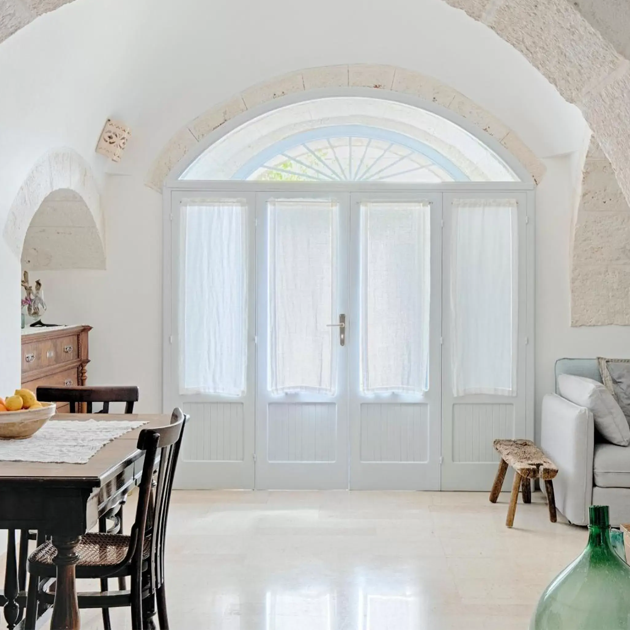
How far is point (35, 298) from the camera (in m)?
4.88
